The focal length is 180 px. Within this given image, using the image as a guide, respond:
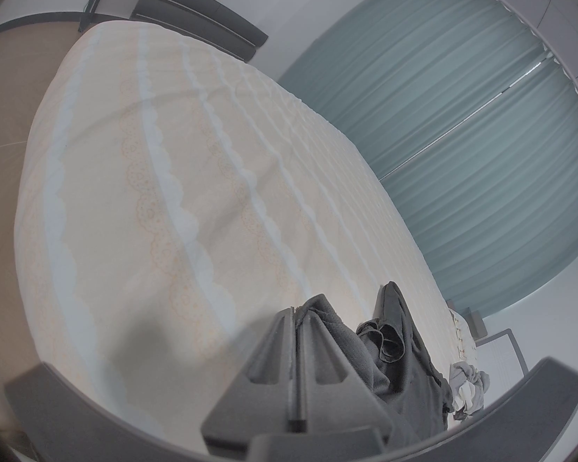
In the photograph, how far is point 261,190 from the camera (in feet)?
0.598

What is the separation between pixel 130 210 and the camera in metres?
0.087

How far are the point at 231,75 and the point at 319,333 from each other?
1.344 ft

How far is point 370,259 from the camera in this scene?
30.4 cm

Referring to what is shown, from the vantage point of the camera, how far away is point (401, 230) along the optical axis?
2.564 ft

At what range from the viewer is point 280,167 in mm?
231

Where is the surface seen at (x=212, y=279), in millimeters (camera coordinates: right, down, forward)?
(-48, 31, 109)

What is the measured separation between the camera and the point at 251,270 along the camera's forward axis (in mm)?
132

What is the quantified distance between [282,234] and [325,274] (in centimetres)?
6.5

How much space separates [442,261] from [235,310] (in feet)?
5.950

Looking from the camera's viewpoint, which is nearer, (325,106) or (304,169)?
(304,169)

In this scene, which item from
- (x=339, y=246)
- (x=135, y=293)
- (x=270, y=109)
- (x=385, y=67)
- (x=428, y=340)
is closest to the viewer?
(x=135, y=293)

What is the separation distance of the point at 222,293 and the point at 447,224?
174.3 cm

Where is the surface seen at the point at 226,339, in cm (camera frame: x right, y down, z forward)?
(-3.7, 6.5, 9.7)

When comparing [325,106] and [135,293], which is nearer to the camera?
[135,293]

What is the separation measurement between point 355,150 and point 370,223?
2.728 feet

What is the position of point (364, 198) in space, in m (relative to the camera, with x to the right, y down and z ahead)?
(0.222, -0.095, 0.503)

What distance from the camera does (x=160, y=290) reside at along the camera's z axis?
3.29 inches

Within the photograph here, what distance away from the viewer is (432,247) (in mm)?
1311

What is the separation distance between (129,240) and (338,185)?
365 mm

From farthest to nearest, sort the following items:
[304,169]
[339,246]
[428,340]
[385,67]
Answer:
[385,67] > [428,340] > [304,169] > [339,246]

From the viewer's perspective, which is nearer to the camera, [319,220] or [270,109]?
[319,220]

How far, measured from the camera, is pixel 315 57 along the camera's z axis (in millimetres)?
1441
